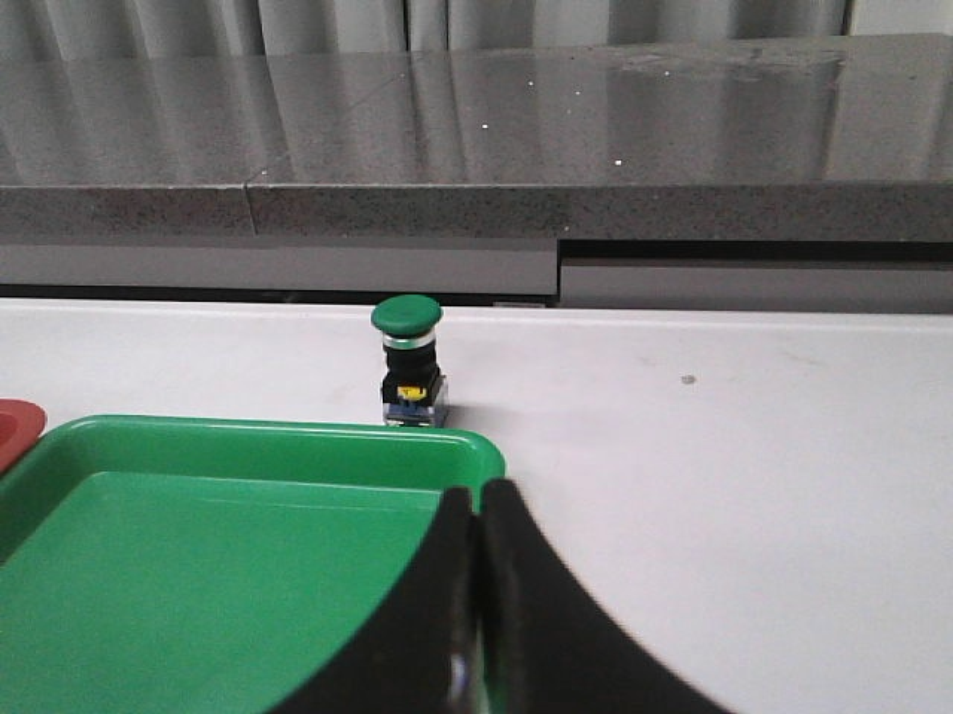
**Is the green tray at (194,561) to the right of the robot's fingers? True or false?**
False.

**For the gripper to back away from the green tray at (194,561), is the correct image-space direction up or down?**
Up.

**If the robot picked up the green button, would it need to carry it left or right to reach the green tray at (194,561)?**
Left.

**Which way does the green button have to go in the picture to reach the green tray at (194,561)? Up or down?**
Down.

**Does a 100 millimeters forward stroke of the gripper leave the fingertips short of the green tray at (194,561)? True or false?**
True.

